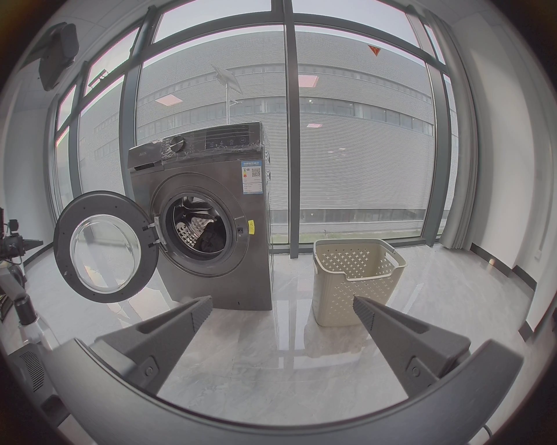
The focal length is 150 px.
The point at (x=356, y=103) — depth?
85.1 cm.
quick q: the point at (x=228, y=131) farther from cam than the point at (x=252, y=105)? Write 1 for yes and 0 for no.
0
how far between the point at (x=414, y=196) and the point at (x=228, y=131)
159.6 cm.
